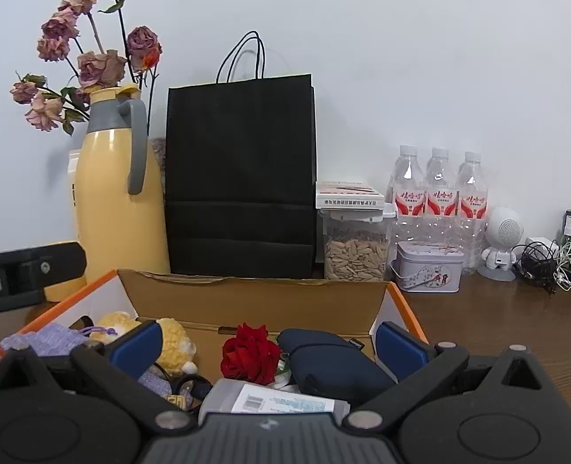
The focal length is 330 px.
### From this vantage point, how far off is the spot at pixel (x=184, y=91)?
19.8 inches

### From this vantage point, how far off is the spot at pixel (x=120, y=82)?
18.3 inches

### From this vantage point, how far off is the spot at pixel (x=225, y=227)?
20.9 inches

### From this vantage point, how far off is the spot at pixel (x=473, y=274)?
21.5 inches

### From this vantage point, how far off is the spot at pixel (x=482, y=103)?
20.3 inches

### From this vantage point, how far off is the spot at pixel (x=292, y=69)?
22.1 inches

